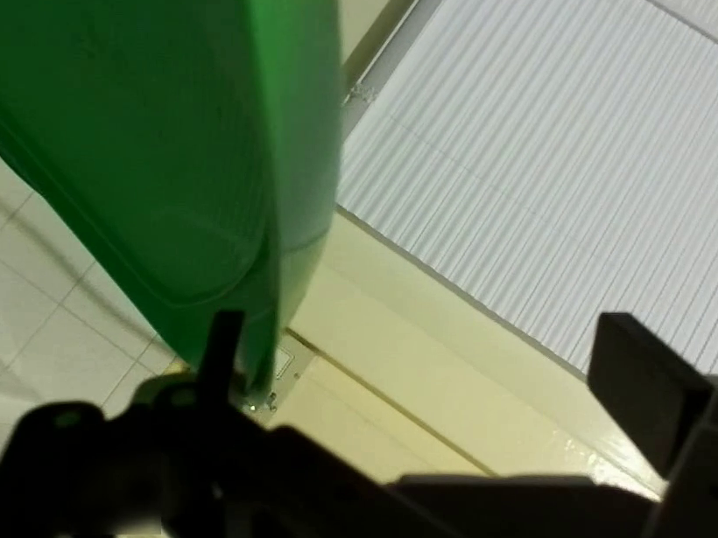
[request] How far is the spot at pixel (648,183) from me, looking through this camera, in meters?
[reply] 0.929 meters
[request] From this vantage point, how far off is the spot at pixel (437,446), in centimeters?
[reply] 73.5 centimeters
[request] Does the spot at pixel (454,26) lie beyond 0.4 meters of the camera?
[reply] Yes
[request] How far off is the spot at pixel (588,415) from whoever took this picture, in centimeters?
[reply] 78.0 centimeters
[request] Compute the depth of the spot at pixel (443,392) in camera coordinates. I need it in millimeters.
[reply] 752 millimeters
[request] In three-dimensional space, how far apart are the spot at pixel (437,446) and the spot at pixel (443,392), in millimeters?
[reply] 61 millimeters
